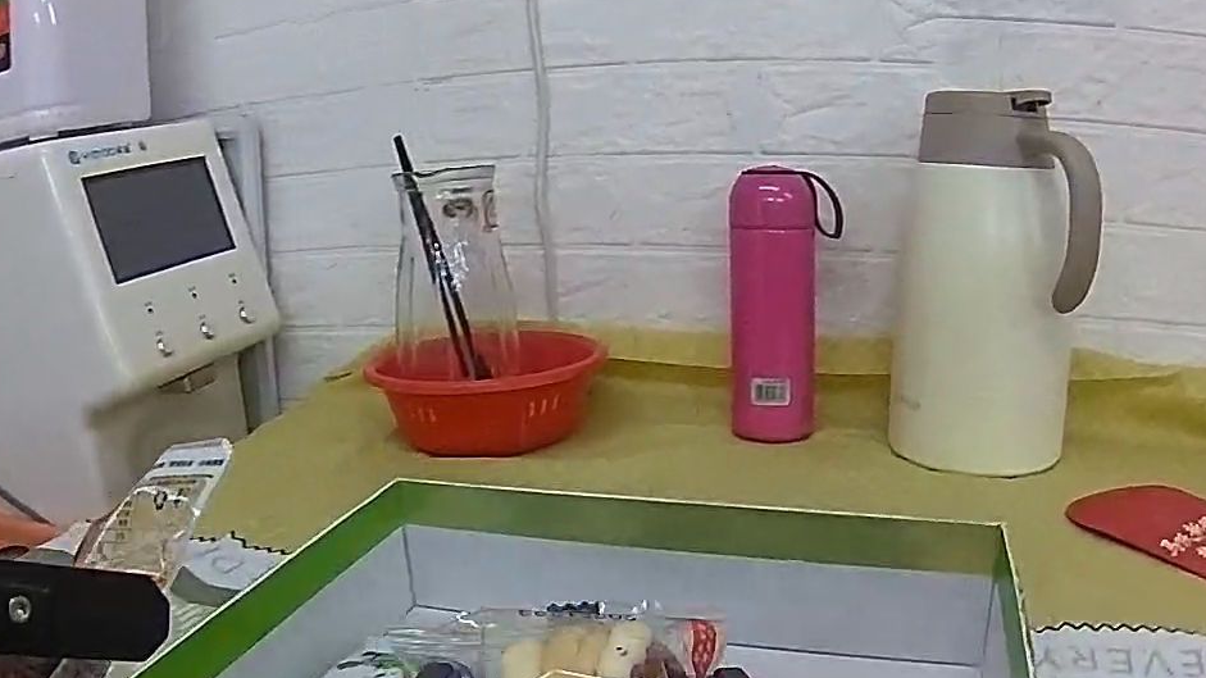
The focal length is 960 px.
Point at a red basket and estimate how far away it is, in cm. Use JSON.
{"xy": [522, 410], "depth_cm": 68.1}
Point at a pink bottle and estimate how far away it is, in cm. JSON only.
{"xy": [772, 208], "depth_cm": 66.6}
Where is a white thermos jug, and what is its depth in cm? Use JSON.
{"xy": [1006, 237], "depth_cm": 57.6}
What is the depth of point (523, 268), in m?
0.823
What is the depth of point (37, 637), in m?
0.133
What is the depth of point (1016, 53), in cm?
63.3
